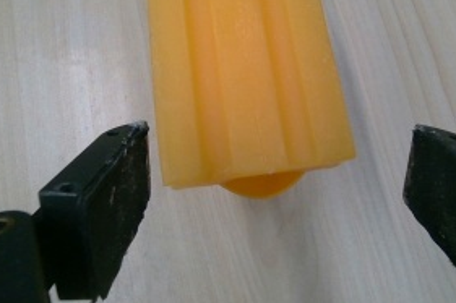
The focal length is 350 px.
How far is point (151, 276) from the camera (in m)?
0.20
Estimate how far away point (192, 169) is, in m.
0.12
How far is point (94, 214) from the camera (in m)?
0.07
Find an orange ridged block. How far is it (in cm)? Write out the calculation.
Position in the image: (253, 128)
Endpoints: (153, 73), (332, 51)
Span in the image = sqrt((332 - 153)**2 + (73 - 51)**2) = 180 px
Physical span ~ 6.9 cm
Depth = focal length * physical span / span in the image = 350 * 6.9 / 180 = 13.4 cm
